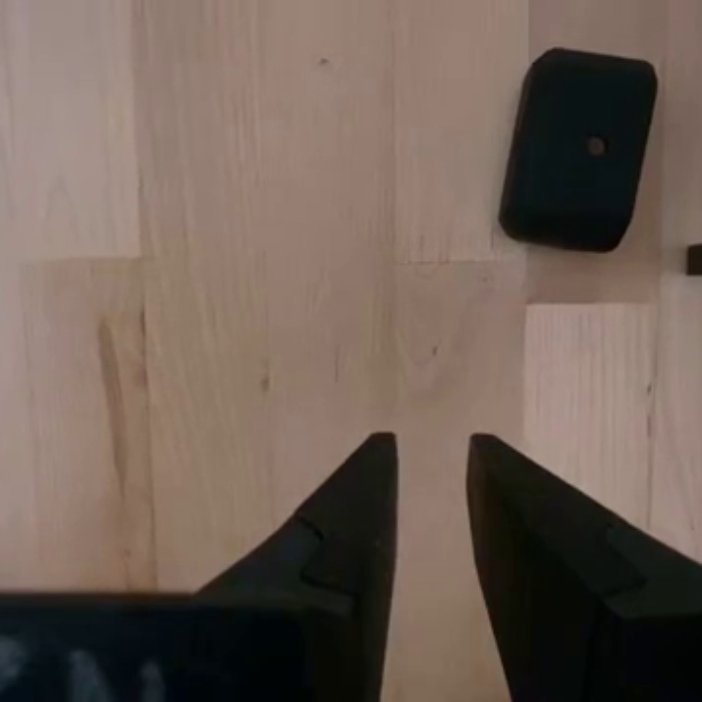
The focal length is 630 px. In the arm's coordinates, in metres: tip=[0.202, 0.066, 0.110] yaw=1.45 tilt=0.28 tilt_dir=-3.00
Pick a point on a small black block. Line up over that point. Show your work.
Small black block: pixel (591, 90)
Where the gripper would land: (427, 371)
Error right in the image ≈ 0.052 m
Error up in the image ≈ 0.094 m
Image right, in the arm's axes = (cos(yaw), sin(yaw)) = (cos(1.45), sin(1.45)) = (0.121, 0.993)
Image up, in the arm's axes = (-sin(yaw), cos(yaw)) = (-0.993, 0.121)
Move = error right × image right + error up × image up = 0.052 × (0.121, 0.993) + 0.094 × (-0.993, 0.121) = (-0.087, 0.063) m
New position = tip + move = (0.202, 0.066) + (-0.087, 0.063) = (0.115, 0.129) m
Distance to move = √((-0.087)² + 0.063²) = 0.107 m
Already lined up (within 0.02 m)? 0.107 ≥ 0.02, so no
